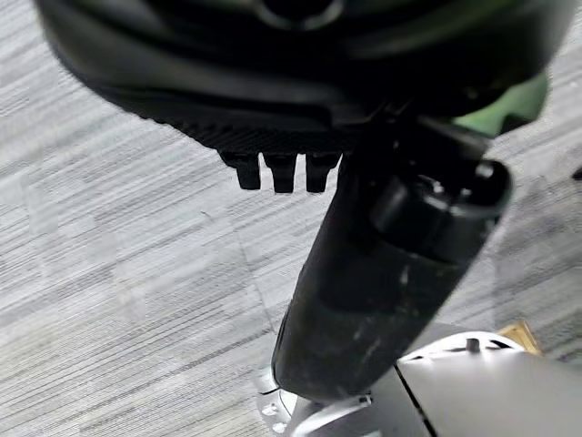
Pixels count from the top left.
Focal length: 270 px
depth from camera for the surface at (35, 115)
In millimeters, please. 764
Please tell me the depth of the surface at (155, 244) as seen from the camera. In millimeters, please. 654
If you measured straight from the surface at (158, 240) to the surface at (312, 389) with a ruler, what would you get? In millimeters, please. 646
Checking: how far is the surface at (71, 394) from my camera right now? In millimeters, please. 617
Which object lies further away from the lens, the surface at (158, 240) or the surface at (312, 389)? surface at (158, 240)
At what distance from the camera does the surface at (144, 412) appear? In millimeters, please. 591
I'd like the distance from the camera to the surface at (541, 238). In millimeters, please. 547
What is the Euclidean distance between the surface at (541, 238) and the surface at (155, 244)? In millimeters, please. 831
